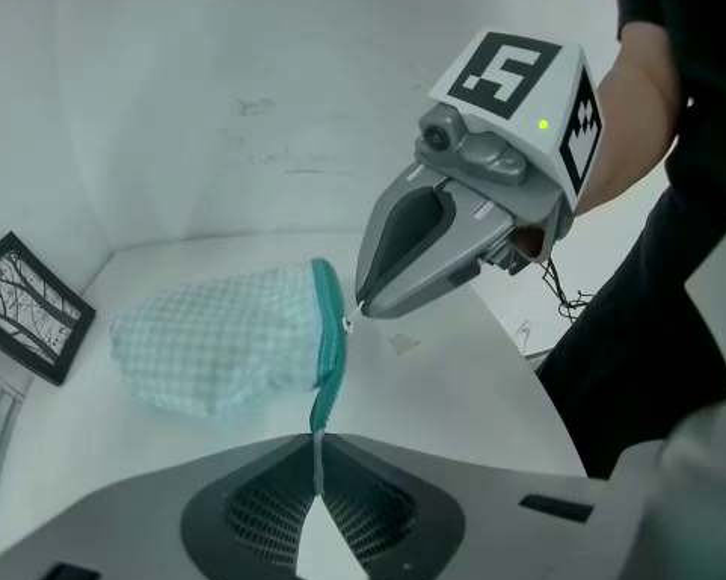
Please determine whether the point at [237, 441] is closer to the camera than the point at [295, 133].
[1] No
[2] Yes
[2] Yes
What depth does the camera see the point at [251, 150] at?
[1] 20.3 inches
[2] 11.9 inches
[2] 11.9 inches
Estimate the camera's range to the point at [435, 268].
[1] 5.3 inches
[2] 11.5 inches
[1] 5.3 inches
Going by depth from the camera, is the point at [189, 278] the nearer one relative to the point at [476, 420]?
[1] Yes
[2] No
[2] No
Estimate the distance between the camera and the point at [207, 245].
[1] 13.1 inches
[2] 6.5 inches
[1] 13.1 inches
